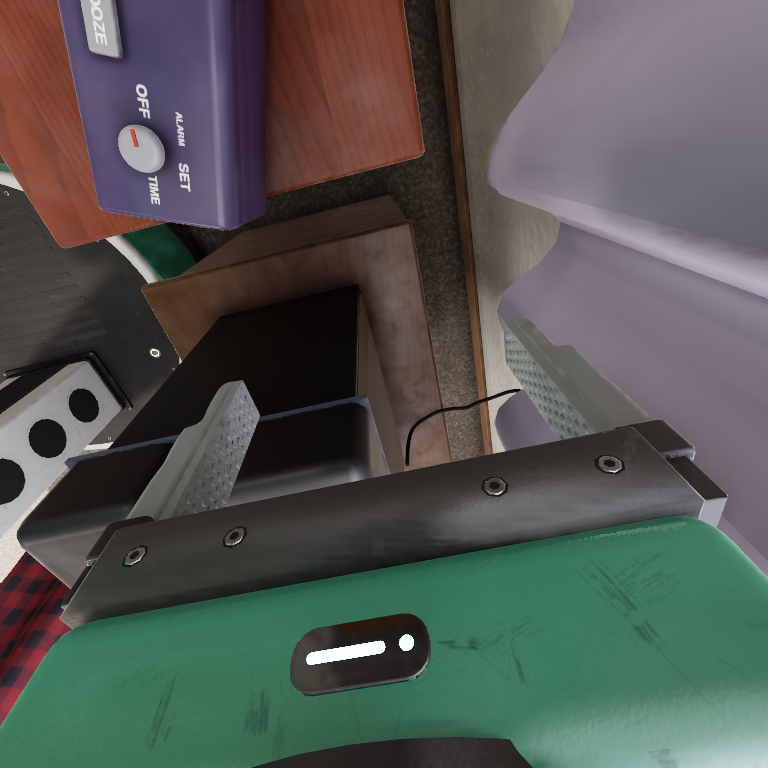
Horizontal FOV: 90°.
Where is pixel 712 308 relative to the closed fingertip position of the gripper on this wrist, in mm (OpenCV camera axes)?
(151, -28, 7)

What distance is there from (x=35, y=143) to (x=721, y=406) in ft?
1.595

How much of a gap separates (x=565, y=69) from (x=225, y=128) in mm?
203

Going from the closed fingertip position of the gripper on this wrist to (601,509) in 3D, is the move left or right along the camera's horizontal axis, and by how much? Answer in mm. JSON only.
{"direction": "right", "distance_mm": 39}

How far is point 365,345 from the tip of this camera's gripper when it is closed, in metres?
0.272

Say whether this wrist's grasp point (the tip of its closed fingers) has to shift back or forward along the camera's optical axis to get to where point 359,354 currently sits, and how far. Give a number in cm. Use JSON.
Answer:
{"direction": "forward", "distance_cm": 19.5}

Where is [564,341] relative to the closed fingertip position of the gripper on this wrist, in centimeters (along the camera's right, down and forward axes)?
(11.6, -2.1, 7.2)

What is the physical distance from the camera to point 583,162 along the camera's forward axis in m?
0.157

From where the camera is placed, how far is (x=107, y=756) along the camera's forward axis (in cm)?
4.8

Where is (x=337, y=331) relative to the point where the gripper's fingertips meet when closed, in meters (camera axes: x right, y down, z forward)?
(-0.044, -0.048, 0.229)

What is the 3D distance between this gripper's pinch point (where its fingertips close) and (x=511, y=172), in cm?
16.6

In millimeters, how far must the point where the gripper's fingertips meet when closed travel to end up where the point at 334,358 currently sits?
183

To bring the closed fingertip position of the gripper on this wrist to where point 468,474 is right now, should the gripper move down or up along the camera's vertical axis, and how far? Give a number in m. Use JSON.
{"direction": "down", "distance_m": 0.023}

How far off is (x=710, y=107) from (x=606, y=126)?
0.164 ft

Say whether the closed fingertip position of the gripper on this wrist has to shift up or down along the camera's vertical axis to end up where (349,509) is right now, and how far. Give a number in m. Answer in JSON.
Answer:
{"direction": "down", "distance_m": 0.030}

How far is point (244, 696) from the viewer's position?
1.96 inches

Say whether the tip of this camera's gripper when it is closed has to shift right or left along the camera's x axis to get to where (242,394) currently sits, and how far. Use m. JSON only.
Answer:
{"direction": "left", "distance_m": 0.055}

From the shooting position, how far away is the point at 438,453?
2.261ft

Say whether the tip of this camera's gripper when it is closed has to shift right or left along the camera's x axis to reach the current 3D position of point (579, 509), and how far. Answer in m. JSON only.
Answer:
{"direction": "right", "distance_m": 0.036}

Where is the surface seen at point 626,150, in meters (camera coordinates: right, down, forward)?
(0.084, -0.081, 0.132)
